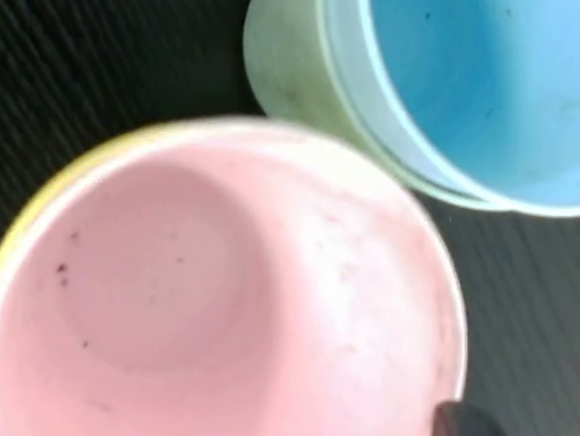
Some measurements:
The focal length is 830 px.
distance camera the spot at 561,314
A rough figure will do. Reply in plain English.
Depth: 0.27m.

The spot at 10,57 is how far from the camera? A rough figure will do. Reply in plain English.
Roughly 0.21m from the viewpoint.

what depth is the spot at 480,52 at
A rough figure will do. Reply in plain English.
Estimated at 0.22m.

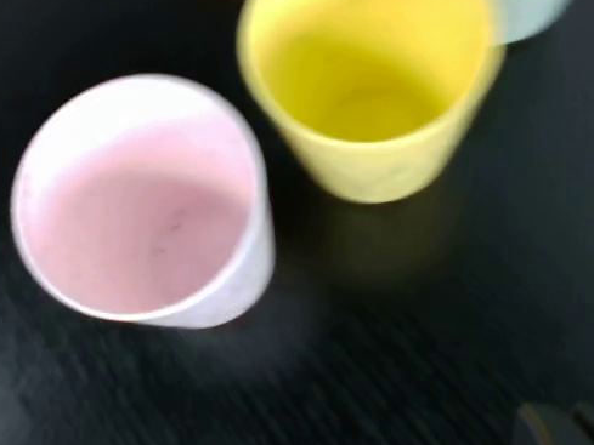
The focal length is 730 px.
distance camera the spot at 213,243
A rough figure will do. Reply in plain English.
Depth: 0.30m.

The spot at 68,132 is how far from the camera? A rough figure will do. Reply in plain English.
Roughly 0.24m from the viewpoint.

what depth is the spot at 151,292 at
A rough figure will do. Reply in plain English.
Estimated at 0.29m.

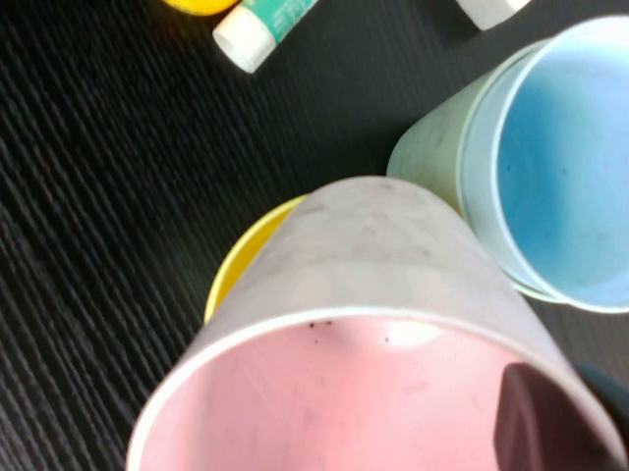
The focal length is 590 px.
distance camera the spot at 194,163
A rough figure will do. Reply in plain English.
Depth: 0.23m.

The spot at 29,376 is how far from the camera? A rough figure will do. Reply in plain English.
Roughly 0.22m from the viewpoint.

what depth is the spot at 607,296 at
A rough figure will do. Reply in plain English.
Estimated at 0.17m.

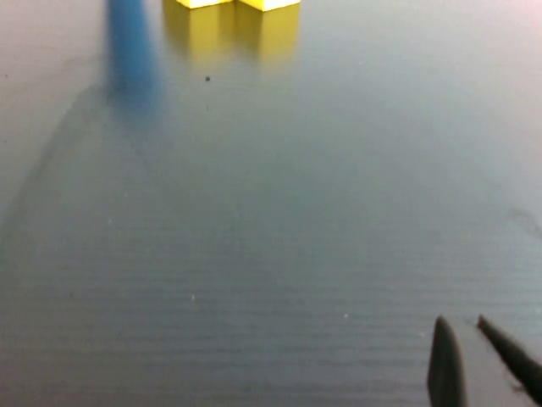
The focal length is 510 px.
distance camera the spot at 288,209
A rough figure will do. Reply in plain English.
Depth: 0.17m.

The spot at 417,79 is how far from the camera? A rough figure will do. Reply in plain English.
Roughly 0.25m from the viewpoint.

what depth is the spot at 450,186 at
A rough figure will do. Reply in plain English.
Estimated at 0.19m.

